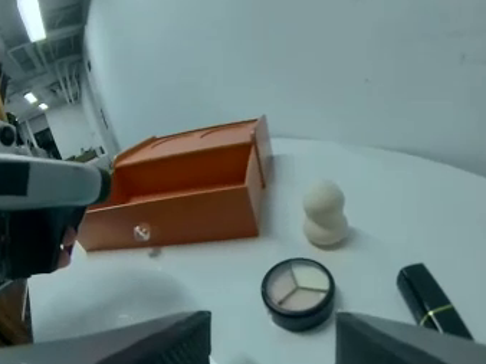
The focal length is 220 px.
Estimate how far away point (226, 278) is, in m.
0.168
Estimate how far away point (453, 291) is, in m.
0.118
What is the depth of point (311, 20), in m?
0.335
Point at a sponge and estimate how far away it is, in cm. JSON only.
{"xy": [325, 212], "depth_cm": 16.4}
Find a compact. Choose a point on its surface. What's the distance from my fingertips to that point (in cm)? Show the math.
Where the fingertips would meet: at (257, 306), depth ≈ 10.7 cm
Compact: at (296, 294), depth ≈ 12.8 cm
Forward = object depth − fingertip depth = 12.8 − 10.7 = 2.1 cm
Right of the fingertips ≈ 2.3 cm
Down from the fingertips ≈ 0.3 cm
Straight-line distance = √(forward² + right² + down²) = √(2.1² + 2.3² + 0.3²) = 3.1 cm
